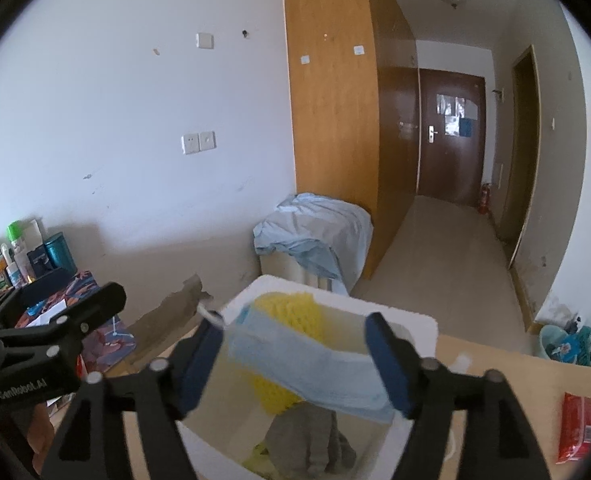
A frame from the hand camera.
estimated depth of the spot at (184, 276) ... 106.4cm
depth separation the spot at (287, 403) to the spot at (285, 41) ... 103.5cm
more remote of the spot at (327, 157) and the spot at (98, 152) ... The spot at (327, 157)
